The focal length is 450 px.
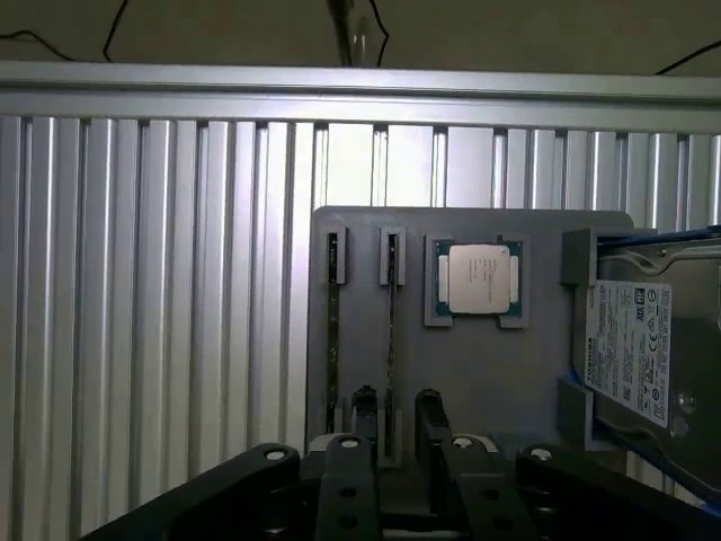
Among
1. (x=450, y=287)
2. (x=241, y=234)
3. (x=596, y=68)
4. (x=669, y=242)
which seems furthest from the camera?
(x=596, y=68)

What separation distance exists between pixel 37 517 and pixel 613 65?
1.380 meters

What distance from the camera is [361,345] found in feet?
0.932

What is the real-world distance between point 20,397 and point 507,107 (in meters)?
0.388

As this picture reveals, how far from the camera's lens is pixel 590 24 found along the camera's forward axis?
1120mm

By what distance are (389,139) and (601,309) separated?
0.165 m

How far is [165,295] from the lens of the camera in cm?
29.9

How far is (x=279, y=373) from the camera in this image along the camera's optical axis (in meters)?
0.296

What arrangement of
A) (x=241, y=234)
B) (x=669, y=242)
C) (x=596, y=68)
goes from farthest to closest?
1. (x=596, y=68)
2. (x=241, y=234)
3. (x=669, y=242)

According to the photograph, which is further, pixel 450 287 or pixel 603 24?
pixel 603 24

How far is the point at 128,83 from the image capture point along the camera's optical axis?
0.297m

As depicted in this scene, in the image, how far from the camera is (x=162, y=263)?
11.72 inches

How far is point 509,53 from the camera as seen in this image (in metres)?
1.117

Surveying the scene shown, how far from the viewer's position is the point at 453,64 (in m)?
1.116

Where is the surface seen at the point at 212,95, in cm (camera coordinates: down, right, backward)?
(-12.2, -10.0, -29.9)

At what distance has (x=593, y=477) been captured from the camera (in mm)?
90

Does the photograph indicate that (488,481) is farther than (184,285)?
No

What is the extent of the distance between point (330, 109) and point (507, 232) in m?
0.141

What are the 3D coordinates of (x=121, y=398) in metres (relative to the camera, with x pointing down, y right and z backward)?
(0.083, -0.162, -0.299)

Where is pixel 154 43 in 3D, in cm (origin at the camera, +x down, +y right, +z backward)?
(-60.0, -52.9, -113.4)

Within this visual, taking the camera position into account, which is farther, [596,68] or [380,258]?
[596,68]

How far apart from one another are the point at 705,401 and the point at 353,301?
0.598 feet

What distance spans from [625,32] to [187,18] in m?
1.123
